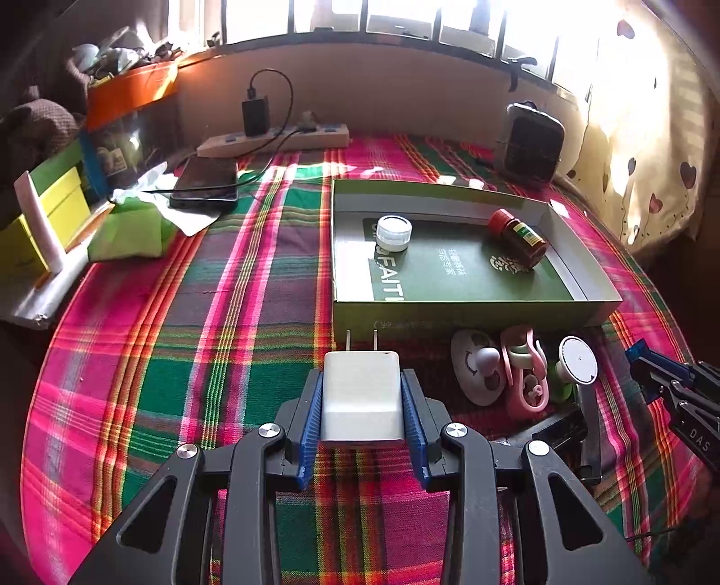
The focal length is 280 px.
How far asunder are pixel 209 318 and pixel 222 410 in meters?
0.068

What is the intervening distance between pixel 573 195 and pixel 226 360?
632mm

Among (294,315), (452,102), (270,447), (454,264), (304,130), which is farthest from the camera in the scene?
(452,102)

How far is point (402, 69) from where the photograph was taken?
0.386 metres

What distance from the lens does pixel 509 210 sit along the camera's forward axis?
0.257 m

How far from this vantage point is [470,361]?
135 millimetres

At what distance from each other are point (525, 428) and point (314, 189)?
0.289 meters

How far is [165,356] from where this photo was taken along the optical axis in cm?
14.7

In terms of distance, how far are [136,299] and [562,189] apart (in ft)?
2.239

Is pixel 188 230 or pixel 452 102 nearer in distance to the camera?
pixel 188 230

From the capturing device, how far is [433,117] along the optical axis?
461 mm

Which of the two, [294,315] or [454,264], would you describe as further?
[454,264]

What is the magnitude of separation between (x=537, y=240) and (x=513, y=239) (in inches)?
0.91

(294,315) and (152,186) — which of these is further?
(152,186)

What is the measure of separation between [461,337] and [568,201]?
449mm

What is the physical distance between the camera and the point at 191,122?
42.2cm

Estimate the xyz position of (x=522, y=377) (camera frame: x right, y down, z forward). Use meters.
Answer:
(0.093, 0.041, 0.134)

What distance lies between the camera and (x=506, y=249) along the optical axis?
0.236 metres

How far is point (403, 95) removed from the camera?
16.82 inches

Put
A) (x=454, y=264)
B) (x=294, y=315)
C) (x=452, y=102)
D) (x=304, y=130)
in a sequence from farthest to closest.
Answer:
(x=452, y=102), (x=304, y=130), (x=454, y=264), (x=294, y=315)

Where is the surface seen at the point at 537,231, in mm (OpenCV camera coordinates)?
(209, -86, 267)

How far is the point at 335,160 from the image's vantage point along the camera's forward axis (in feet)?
1.144

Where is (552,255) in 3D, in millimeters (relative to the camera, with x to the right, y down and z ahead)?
(208, -54, 241)
